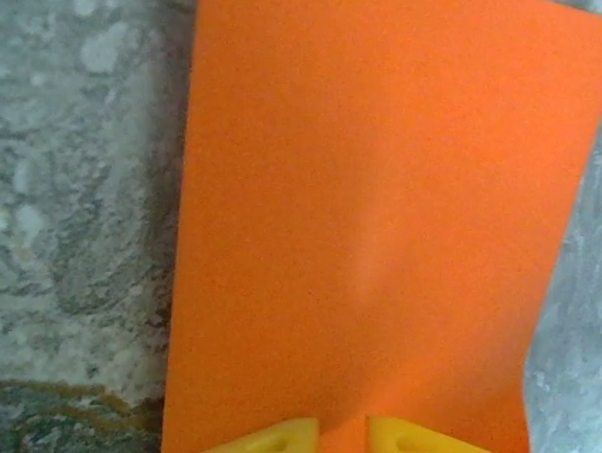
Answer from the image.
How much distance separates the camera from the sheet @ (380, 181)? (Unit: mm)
roughly 80 millimeters

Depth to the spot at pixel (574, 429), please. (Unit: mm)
roughly 184 millimeters

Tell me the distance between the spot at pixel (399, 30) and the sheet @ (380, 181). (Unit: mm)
roughly 21 millimeters

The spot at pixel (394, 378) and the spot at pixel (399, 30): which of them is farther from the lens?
the spot at pixel (394, 378)

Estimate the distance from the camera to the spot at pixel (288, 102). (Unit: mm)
roughly 66 millimeters

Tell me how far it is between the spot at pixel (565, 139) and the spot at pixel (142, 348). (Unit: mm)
roughly 88 millimeters

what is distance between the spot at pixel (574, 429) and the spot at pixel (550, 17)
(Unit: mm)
roughly 150 millimeters

